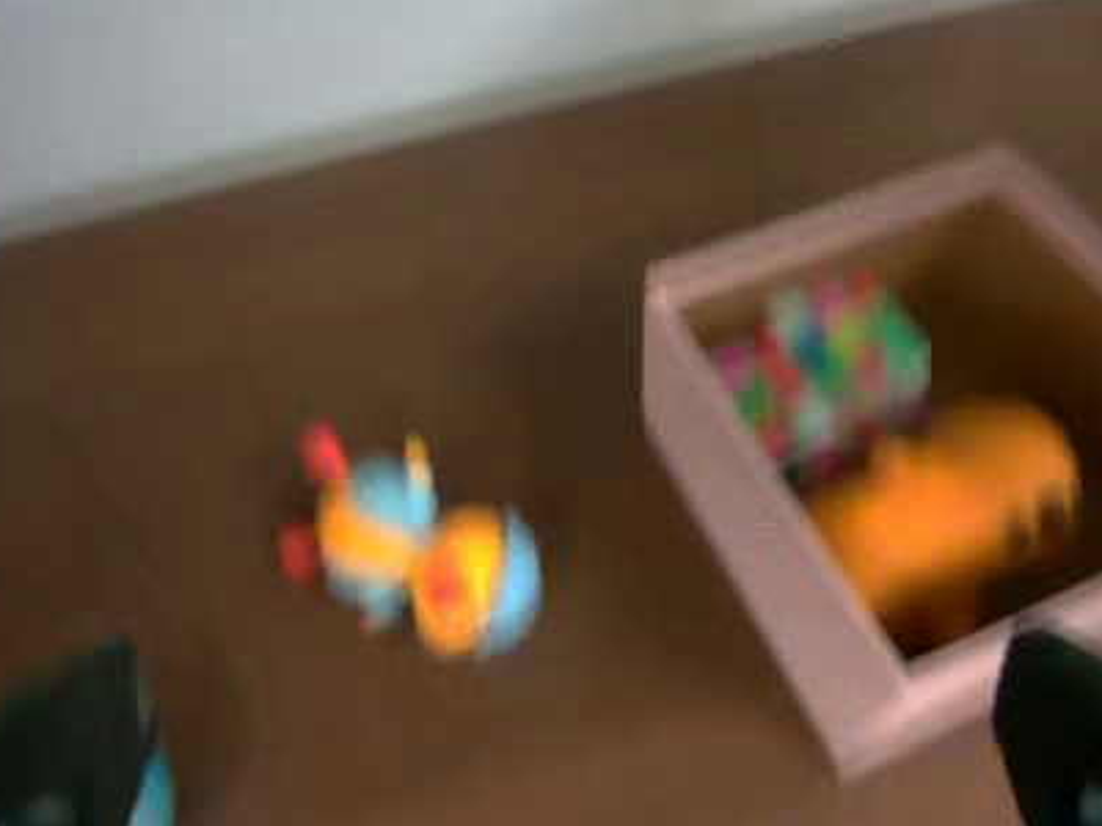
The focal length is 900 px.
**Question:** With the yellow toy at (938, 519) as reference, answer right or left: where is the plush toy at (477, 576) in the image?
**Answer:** left

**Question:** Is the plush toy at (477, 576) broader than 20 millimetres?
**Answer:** Yes.

